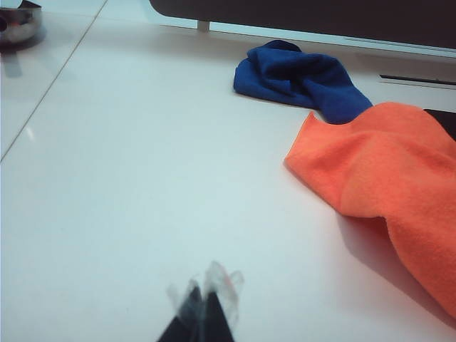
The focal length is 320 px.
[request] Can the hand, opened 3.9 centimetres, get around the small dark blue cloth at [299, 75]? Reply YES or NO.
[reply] NO
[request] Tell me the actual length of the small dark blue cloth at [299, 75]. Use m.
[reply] Around 0.203 metres
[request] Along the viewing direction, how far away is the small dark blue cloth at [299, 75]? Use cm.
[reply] Around 48.2 centimetres
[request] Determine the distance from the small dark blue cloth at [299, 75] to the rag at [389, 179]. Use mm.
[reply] Around 261 millimetres
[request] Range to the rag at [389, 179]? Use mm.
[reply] Around 271 millimetres
